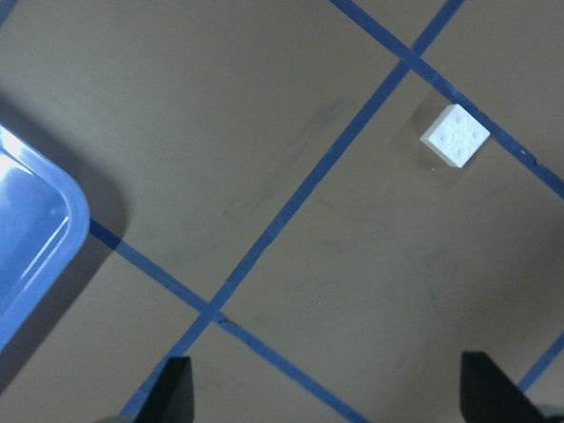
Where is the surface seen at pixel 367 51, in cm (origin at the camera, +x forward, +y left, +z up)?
(31.6, -6.2, 11.5)

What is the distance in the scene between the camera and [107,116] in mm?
319

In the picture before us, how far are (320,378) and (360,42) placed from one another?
0.258 meters

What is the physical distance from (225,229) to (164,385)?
209mm

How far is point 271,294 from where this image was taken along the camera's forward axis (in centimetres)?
34.1

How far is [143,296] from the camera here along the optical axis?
1.112 feet

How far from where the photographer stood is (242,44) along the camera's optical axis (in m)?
0.314

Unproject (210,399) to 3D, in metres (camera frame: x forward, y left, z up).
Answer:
(0.352, 0.056, -0.149)

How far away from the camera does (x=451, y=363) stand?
352 mm

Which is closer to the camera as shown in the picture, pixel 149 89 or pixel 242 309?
pixel 149 89

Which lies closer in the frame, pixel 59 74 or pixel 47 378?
pixel 59 74

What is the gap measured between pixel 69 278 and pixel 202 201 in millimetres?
115

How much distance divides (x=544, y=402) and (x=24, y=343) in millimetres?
416

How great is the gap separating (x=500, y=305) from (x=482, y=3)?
0.749 ft

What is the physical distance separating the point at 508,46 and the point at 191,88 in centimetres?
23.2

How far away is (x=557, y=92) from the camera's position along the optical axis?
0.322 meters

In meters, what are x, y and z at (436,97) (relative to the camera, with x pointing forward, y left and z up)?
(0.322, -0.113, 0.084)

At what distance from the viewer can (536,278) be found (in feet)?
1.126

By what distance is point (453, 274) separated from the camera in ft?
1.120

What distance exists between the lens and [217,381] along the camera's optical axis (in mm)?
350

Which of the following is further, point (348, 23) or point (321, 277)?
point (321, 277)
